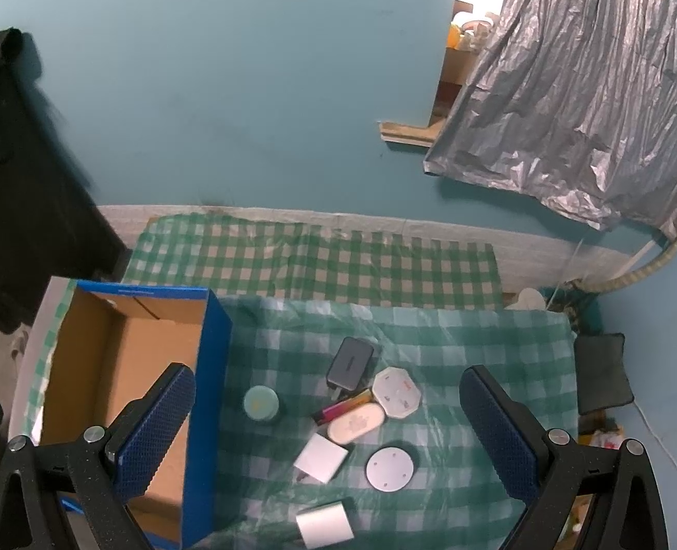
Question: What distance is the pink-yellow stick @ <343, 406> from the camera at?
(A) 0.37 m
(B) 0.19 m
(C) 0.27 m
Answer: A

Question: How far is the spot at <282, 439> from me, looking through this camera?
(A) 0.69 m
(B) 1.33 m
(C) 2.54 m
(D) 0.36 m
Answer: D

Question: Guess how far the spot at <472, 471> is from the lens.
(A) 0.34 m
(B) 0.48 m
Answer: A

Question: For this image, determine the depth of the spot at <204, 353>.
(A) 0.32 m
(B) 0.09 m
(C) 0.63 m
(D) 0.17 m
Answer: A

Question: Has the spot at <573, 132> got more than 1 m of space between it and the camera?
(A) No
(B) Yes
Answer: A

Question: Say the depth of the spot at <562, 400>.
(A) 0.38 m
(B) 0.69 m
(C) 0.20 m
(D) 0.11 m
Answer: A

